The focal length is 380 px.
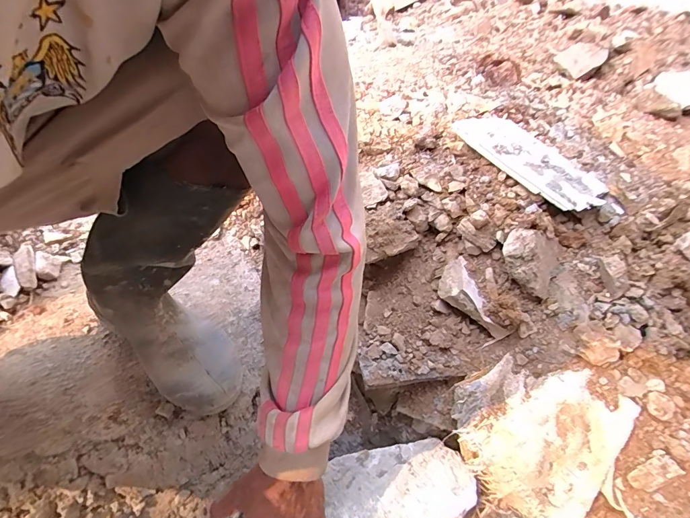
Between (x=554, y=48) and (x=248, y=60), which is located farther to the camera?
(x=554, y=48)

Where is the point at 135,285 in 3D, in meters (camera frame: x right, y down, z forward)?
(-0.258, 0.033, 0.464)

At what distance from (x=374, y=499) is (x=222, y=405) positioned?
0.224 metres

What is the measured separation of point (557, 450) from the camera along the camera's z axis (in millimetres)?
445

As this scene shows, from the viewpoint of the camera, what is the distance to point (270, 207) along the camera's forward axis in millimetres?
270

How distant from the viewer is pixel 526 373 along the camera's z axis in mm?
484

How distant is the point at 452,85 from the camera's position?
0.684 meters

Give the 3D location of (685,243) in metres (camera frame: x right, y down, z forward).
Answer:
(0.423, -0.019, 0.469)

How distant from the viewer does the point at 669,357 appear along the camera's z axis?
0.459m

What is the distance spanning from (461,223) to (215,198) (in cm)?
31.8

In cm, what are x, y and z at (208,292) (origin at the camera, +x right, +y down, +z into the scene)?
(-23.1, 5.8, 64.0)

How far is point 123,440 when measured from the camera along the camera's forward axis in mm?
468

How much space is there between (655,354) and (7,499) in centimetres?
76.8

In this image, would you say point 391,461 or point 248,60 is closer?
point 248,60

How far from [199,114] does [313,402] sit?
25.1cm

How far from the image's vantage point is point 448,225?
0.529 m

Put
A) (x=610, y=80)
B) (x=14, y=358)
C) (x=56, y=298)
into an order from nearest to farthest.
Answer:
(x=14, y=358), (x=56, y=298), (x=610, y=80)

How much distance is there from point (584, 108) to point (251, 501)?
77.9 cm

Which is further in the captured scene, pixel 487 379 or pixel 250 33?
pixel 487 379

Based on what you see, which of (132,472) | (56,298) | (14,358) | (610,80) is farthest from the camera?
(610,80)

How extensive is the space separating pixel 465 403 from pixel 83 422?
490mm

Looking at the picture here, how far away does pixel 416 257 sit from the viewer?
569 millimetres

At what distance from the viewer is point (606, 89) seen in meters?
0.748
